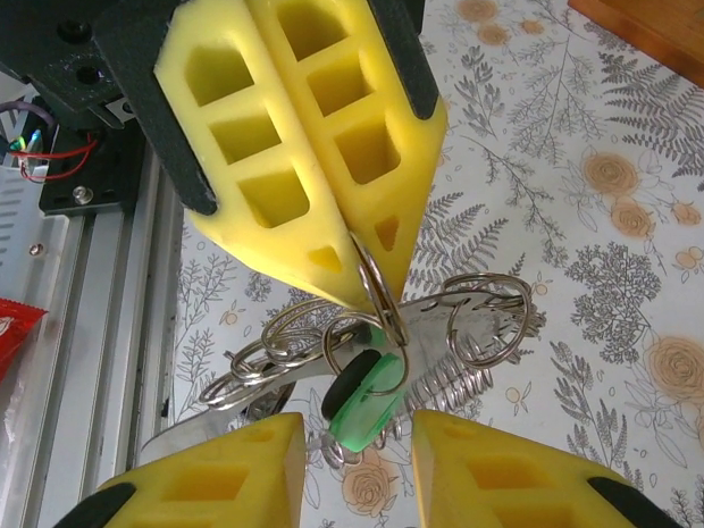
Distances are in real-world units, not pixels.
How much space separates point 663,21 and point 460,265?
30.1 cm

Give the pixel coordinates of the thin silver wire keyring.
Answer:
[386, 316]

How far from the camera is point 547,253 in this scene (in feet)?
0.988

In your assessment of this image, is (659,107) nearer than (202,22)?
No

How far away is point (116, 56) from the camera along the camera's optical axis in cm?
7.6

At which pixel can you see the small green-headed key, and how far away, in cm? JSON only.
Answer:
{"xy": [363, 399], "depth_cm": 10.0}

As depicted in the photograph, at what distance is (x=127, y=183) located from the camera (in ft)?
1.092

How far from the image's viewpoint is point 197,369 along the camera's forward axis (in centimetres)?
27.5

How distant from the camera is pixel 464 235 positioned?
0.311 metres

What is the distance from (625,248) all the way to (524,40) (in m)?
0.222

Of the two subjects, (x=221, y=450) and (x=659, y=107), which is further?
(x=659, y=107)

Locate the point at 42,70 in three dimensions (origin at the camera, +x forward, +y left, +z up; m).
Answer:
(0.097, 0.068, 0.043)

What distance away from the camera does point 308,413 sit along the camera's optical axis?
26.0cm

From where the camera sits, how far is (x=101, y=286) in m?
0.306

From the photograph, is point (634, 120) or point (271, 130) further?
point (634, 120)

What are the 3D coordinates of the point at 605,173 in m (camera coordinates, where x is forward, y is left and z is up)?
(0.330, -0.191, 0.068)

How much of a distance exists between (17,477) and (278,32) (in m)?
0.297

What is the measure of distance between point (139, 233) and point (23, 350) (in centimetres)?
10.4

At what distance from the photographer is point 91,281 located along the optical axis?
0.308 meters
